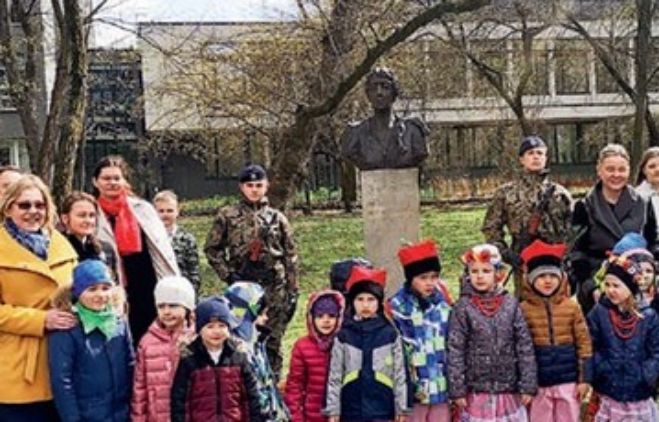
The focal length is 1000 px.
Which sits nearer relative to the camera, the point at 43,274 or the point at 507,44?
the point at 43,274

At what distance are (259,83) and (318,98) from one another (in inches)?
245

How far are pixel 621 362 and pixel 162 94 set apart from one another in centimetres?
2093

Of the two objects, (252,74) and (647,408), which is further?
(252,74)

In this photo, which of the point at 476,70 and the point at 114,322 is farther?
the point at 476,70

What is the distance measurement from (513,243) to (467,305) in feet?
4.68

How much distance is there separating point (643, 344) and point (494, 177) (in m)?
31.1

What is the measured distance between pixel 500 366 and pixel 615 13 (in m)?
33.1

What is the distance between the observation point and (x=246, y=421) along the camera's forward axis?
16.7 ft

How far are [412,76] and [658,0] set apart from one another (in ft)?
30.3

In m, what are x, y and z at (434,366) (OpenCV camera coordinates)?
(0.58, 0.86, 5.48)

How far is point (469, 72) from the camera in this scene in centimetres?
3402

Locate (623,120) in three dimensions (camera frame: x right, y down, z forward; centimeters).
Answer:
(1435, -444, 4866)

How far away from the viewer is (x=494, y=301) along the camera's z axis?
216 inches

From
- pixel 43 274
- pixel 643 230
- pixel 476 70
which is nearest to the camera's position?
pixel 43 274

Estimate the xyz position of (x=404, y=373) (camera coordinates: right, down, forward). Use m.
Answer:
(0.40, 0.87, 5.33)

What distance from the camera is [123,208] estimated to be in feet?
21.0

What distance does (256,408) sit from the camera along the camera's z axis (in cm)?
508

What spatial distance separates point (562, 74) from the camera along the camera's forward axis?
48.5 m

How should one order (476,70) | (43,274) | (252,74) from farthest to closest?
(476,70)
(252,74)
(43,274)

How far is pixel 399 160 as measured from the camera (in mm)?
7177

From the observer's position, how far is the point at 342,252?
1860 centimetres

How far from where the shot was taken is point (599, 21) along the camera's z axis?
36639 millimetres
